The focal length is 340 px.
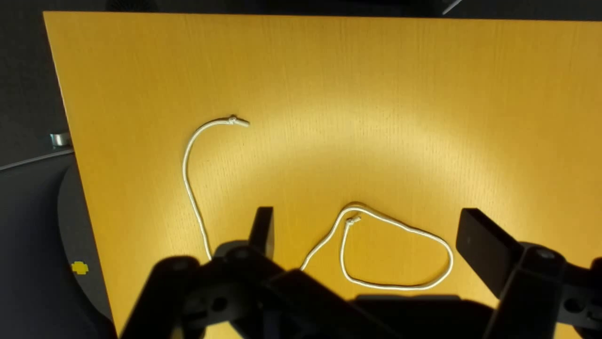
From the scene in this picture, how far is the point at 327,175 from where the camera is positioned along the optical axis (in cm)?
55.0

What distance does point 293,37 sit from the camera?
47.7cm

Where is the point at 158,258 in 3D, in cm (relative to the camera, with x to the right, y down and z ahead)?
(-25.6, 15.6, 61.4)

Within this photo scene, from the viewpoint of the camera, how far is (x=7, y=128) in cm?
144.3

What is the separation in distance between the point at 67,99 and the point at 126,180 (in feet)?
0.474

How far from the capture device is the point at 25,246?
23.81 inches

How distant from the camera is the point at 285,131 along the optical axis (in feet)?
1.721

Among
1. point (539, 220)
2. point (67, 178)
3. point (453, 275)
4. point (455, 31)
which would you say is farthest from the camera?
point (67, 178)

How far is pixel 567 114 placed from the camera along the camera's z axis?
50.4 cm

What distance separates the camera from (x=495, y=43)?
47.2 cm

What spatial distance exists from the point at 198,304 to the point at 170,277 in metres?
0.015

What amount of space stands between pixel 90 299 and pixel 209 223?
1.380 feet

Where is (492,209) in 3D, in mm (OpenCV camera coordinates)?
(310, 62, 563)

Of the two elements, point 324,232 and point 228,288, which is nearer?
point 228,288

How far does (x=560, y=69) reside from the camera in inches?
18.96

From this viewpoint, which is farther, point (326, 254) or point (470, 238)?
point (326, 254)

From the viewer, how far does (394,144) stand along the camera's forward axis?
52.8 centimetres

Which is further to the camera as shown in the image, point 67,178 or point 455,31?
point 67,178

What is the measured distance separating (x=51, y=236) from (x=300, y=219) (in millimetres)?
490

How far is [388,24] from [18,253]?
70.2cm

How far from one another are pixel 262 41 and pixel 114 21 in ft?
0.683

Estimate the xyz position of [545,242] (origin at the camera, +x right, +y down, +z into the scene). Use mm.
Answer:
(408, 119, 580)

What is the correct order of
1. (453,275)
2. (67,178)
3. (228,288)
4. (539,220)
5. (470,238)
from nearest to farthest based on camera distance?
(228,288) → (470,238) → (539,220) → (453,275) → (67,178)
